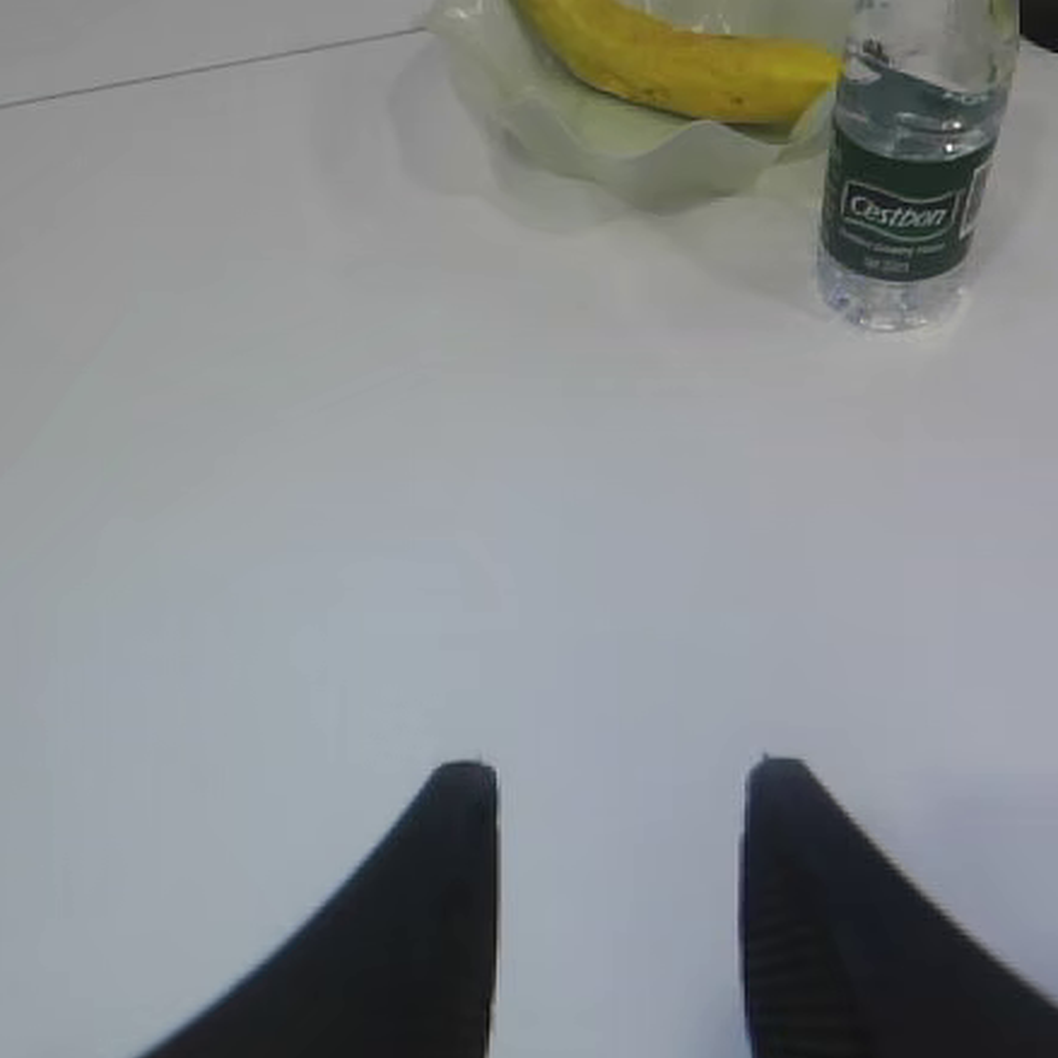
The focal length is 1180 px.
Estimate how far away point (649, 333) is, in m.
0.490
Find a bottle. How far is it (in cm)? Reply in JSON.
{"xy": [924, 85], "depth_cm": 40.1}
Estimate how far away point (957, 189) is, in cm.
43.0
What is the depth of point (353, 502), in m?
0.442
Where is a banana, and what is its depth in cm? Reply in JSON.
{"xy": [613, 44], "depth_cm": 57.7}
